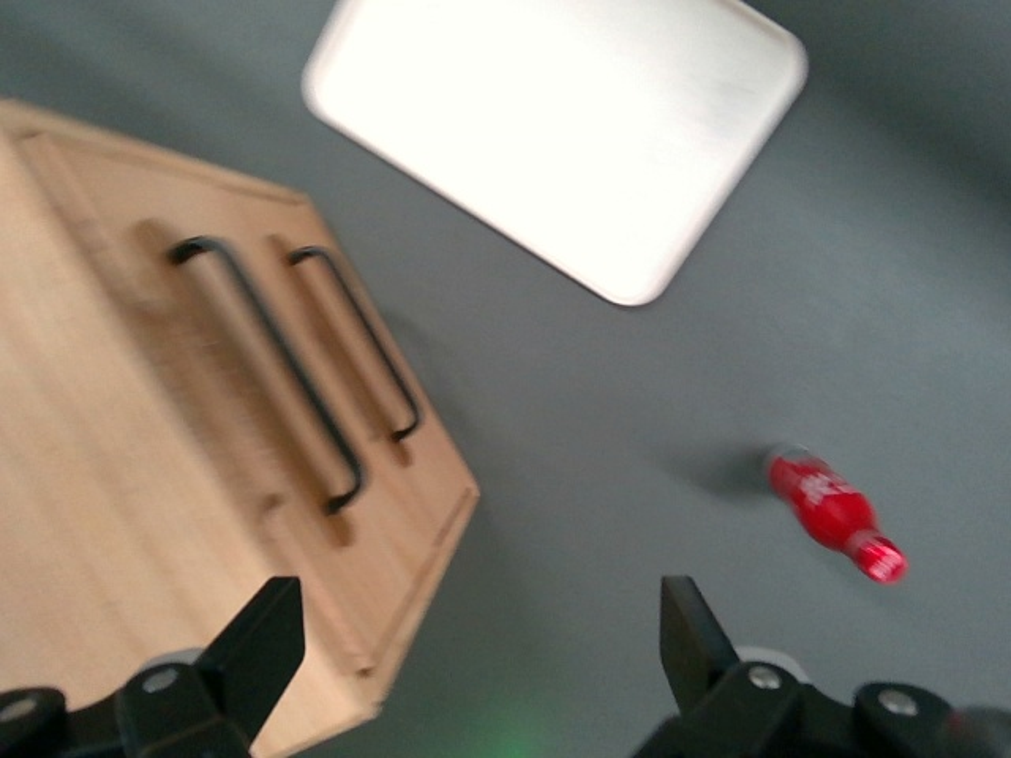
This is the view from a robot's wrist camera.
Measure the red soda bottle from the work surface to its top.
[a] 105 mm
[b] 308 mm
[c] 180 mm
[c]

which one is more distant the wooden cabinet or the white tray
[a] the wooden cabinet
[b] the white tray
[b]

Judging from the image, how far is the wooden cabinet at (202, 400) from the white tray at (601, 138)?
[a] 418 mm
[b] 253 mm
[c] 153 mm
[a]

